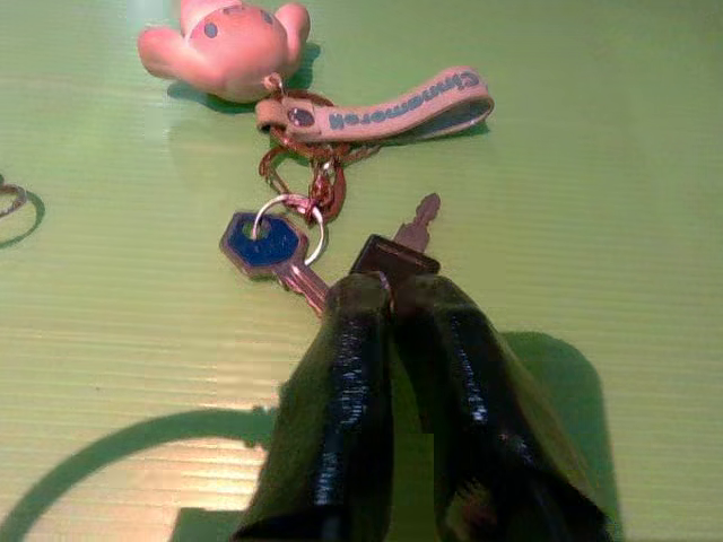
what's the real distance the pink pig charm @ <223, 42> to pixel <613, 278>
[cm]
12.9 cm.
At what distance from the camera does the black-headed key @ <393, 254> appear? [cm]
11.9 cm.
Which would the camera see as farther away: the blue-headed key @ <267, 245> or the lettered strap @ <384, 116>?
The lettered strap.
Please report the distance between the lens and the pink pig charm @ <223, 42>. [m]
0.131 m.
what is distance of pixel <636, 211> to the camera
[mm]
138 mm.
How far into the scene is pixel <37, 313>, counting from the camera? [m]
0.112 m.
